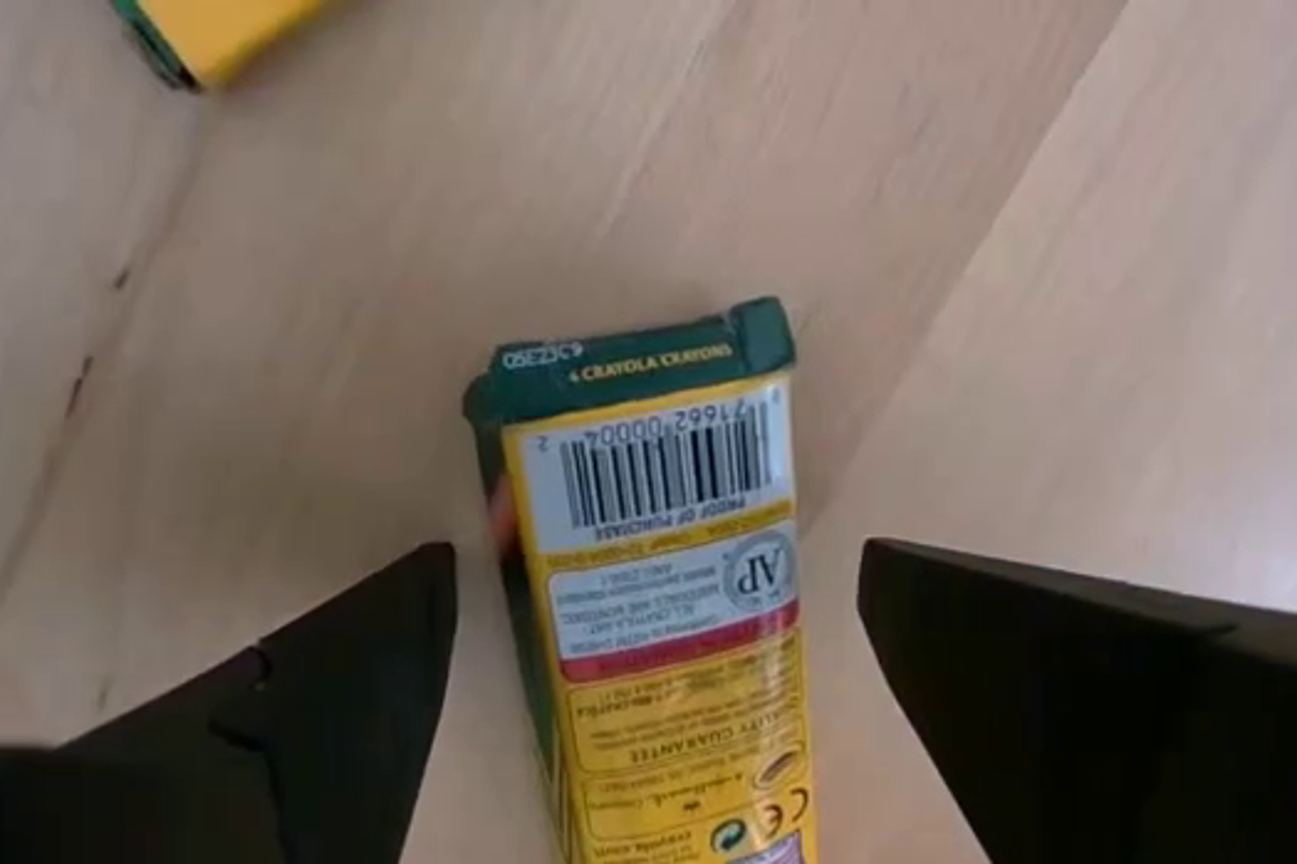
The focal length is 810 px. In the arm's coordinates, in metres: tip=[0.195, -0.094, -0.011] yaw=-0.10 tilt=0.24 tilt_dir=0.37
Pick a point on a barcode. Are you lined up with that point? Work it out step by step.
Barcode: at (642, 479)
Where the gripper would land: (670, 577)
Offset right in the image ~ -0.007 m
Offset up in the image ~ 0.016 m
Image right, in the arm's axes = (cos(yaw), sin(yaw)) = (cos(-0.10), sin(-0.10)) = (0.995, -0.100)
Image up, in the arm's axes = (-sin(yaw), cos(yaw)) = (0.100, 0.995)
Move = offset right * image right + offset up * image up = -0.007 * (0.995, -0.100) + 0.016 * (0.100, 0.995) = (-0.005, 0.017) m
Target = tip + move = (0.195, -0.094) + (-0.005, 0.017) = (0.190, -0.077) m
Length of the move = sqrt((-0.005)**2 + 0.017**2) = 0.018 m
Lined up (within 0.02 m)? 0.018 < 0.02, so yes
